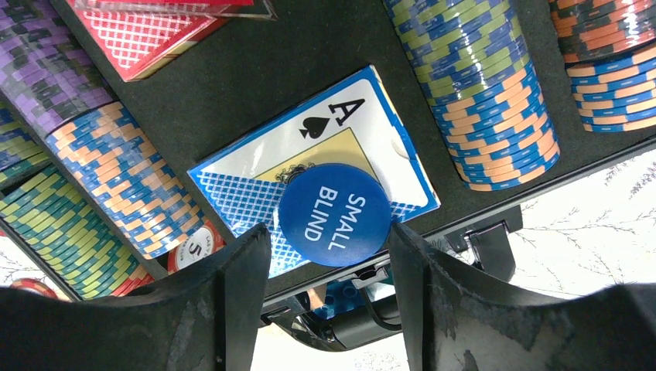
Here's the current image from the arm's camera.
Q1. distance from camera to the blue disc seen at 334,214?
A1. 5.4 in.

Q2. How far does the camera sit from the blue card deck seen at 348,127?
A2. 5.2 in.

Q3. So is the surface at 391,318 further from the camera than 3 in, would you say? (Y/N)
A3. Y.

